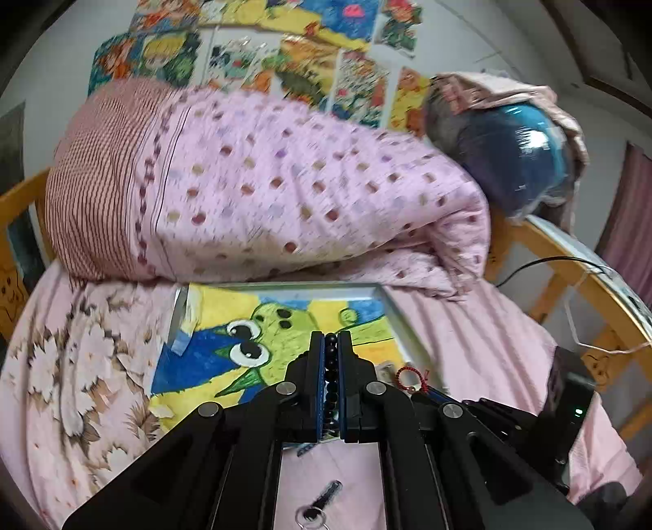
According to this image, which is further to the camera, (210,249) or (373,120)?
(373,120)

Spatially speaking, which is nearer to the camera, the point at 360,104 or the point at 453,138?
the point at 453,138

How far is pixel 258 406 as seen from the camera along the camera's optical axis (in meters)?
0.066

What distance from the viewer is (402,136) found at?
0.522 metres

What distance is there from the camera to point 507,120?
37.8 cm

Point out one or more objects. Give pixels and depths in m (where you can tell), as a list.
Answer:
- key ring (318,505)
- rolled pink dotted quilt (285,195): 0.338 m
- shallow metal tray (387,303): 0.435 m
- black bead bracelet (331,375)
- wooden bed rail (570,252)

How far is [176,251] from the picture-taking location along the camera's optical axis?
0.309 meters

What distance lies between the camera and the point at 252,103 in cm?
38.1

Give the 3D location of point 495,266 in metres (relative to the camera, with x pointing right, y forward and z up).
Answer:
(0.437, 0.546, 0.021)

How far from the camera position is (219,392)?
0.261 m

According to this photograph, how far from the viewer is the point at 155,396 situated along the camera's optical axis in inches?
7.44

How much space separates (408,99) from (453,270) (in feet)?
3.367

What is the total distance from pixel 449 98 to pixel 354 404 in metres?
0.729

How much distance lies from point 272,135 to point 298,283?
0.252 meters

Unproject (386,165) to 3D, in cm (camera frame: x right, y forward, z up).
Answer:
(9.9, 38.4, 18.3)

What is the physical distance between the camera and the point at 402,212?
0.372 meters

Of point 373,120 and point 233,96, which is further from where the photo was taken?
point 373,120

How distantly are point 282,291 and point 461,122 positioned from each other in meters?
0.594
